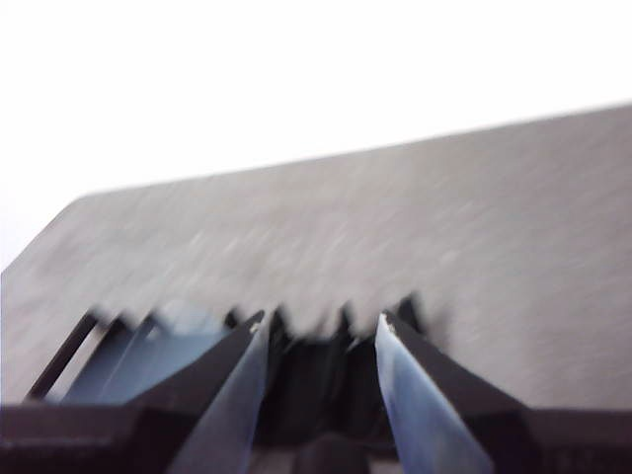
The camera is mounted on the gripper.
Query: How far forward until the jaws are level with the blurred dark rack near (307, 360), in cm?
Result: Still 27.6 cm.
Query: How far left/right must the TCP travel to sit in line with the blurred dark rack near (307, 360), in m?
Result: That's 0.016 m left.
